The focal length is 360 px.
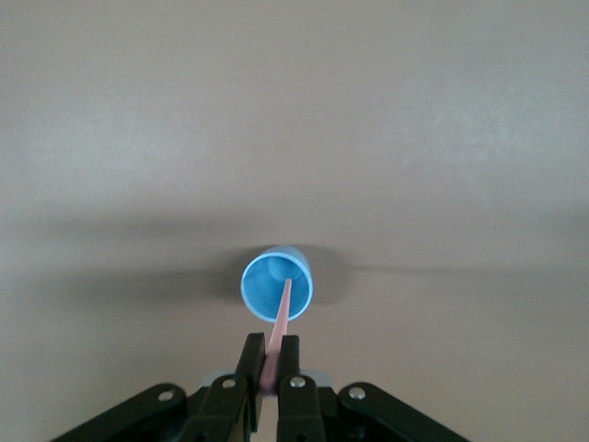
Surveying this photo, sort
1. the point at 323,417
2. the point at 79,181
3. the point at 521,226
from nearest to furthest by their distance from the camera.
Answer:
the point at 323,417, the point at 521,226, the point at 79,181

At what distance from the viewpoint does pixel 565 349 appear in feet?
1.575

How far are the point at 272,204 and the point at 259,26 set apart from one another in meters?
0.228

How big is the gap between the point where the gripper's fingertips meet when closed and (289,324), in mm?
349

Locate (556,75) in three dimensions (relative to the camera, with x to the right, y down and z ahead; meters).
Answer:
(0.319, -0.180, 0.433)

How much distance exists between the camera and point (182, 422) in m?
0.107

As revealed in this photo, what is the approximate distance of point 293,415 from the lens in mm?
94

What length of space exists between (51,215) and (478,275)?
23.67 inches

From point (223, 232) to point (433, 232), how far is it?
0.284 meters

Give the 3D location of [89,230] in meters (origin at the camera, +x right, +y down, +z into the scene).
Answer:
(-0.295, 0.012, 0.505)

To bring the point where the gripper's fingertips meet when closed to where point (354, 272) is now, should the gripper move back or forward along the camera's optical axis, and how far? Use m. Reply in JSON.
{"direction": "forward", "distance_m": 0.322}

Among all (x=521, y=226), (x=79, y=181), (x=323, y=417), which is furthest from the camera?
(x=79, y=181)

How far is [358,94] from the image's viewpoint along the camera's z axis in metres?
0.453

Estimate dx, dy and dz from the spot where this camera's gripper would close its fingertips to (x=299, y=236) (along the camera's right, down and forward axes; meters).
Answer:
(0.015, -0.041, 0.320)

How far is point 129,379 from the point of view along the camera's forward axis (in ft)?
1.757

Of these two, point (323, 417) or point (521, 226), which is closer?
point (323, 417)

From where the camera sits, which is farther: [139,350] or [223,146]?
[139,350]

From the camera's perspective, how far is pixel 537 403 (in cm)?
49.5

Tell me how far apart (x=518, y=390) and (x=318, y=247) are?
0.346m

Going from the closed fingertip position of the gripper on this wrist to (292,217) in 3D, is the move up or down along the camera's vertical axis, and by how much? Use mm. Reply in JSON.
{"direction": "up", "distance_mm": 66}

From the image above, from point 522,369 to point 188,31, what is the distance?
0.640m

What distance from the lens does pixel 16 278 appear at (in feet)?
1.719

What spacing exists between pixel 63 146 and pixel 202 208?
0.702 ft

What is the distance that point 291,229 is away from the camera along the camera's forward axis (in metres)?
0.483

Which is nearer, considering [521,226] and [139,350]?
[521,226]

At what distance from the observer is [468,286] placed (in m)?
0.477

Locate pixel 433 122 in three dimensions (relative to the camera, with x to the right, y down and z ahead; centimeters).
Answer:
(17.5, -12.7, 45.1)
